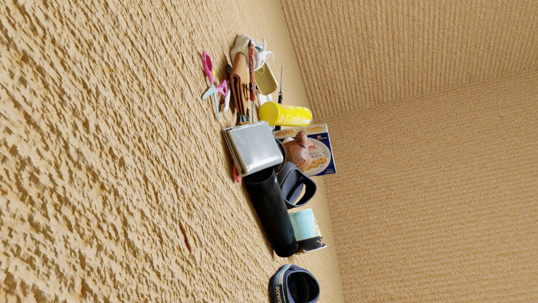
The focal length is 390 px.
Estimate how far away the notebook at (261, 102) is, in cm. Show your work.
Opposite edges: (268, 94), (271, 130)
Actual span across the view ~ 12.0 cm
Span in pixels = sqrt((271 - 268)**2 + (130 - 94)**2) = 36 px
Depth = focal length * actual span / span in pixels = 390 * 12.0 / 36 = 130.0 cm
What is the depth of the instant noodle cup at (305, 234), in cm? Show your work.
Opposite edges: (302, 210), (311, 251)
Actual span across the view ~ 12.4 cm
Span in pixels = sqrt((311 - 302)**2 + (251 - 210)**2) = 42 px
Depth = focal length * actual span / span in pixels = 390 * 12.4 / 42 = 115.1 cm
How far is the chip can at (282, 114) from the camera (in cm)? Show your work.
Opposite edges: (258, 111), (311, 119)
Actual span across the view ~ 16.7 cm
Span in pixels = sqrt((311 - 258)**2 + (119 - 111)**2) = 54 px
Depth = focal length * actual span / span in pixels = 390 * 16.7 / 54 = 120.6 cm
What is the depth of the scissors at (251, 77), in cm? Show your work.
Opposite edges: (249, 41), (253, 122)
Actual span across the view ~ 19.4 cm
Span in pixels = sqrt((253 - 249)**2 + (122 - 41)**2) = 81 px
Depth = focal length * actual span / span in pixels = 390 * 19.4 / 81 = 93.4 cm
